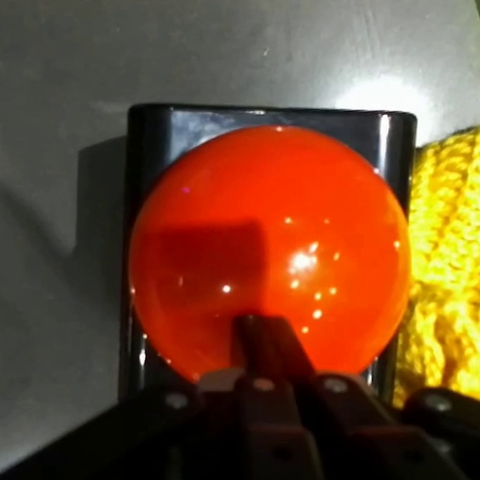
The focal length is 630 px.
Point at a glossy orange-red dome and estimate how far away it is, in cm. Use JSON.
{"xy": [268, 236], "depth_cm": 17.1}
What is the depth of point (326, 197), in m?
0.174
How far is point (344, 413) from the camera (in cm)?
11.8
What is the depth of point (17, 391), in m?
0.304
